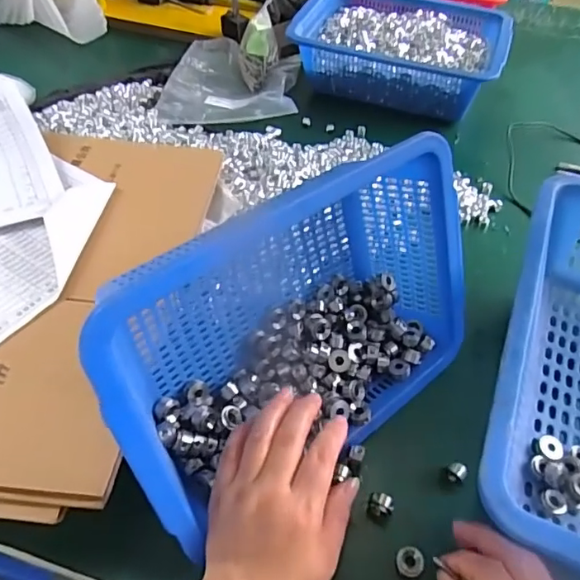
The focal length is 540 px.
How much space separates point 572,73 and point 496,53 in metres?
0.292

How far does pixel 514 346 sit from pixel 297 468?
0.597 feet

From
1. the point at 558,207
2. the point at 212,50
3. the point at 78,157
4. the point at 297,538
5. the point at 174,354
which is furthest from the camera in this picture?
the point at 212,50

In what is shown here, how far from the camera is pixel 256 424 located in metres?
0.397

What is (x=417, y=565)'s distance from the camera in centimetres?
39.9

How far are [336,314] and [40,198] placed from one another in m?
0.321

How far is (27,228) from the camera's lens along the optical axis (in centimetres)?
53.4

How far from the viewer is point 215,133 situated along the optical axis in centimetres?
73.6

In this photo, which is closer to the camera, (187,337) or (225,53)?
(187,337)

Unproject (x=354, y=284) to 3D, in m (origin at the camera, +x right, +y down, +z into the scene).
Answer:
(0.064, -0.005, 0.525)

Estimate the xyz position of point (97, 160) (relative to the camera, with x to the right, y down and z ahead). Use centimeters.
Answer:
(-22.0, -14.9, 62.3)

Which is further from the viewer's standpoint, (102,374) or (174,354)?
(174,354)

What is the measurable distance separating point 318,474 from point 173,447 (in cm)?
11.8

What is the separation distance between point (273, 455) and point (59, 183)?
0.376 metres

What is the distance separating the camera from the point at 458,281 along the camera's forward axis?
47.7 centimetres

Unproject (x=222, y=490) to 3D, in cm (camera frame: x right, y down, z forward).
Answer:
(-4.6, 13.8, 38.2)

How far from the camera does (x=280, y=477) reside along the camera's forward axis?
1.218 ft

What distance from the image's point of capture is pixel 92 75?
0.972 metres

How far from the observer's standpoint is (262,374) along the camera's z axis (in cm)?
47.0

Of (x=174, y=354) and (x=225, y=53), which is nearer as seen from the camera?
(x=174, y=354)

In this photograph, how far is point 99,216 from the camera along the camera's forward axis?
547mm

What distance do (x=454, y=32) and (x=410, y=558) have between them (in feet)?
2.477

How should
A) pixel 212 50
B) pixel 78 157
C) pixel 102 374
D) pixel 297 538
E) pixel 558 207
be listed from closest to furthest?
pixel 102 374 → pixel 297 538 → pixel 558 207 → pixel 78 157 → pixel 212 50
